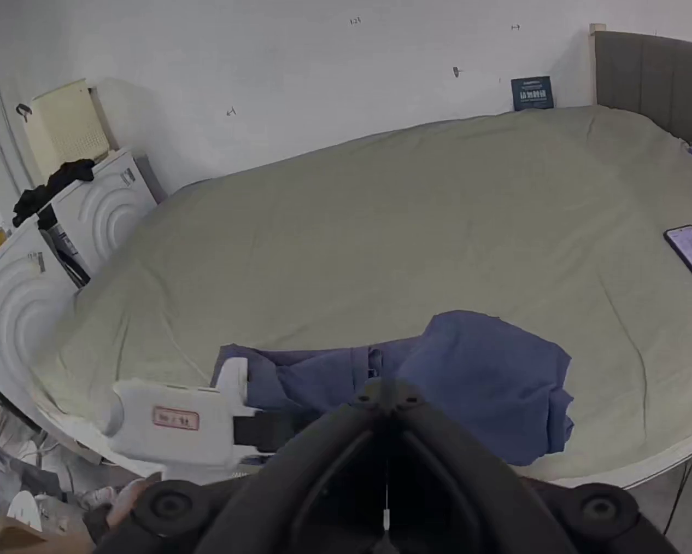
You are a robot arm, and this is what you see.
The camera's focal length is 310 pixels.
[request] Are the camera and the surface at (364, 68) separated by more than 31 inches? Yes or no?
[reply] yes
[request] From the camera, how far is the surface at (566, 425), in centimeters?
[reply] 18.6 centimeters from the camera.
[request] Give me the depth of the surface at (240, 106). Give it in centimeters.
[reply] Maybe 119.3 centimeters.
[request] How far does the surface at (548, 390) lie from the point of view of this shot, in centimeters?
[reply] Looks like 21.0 centimeters.
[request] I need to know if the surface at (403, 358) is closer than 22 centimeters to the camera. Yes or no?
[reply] no
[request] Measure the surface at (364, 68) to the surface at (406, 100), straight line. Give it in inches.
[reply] The distance is about 8.4 inches.
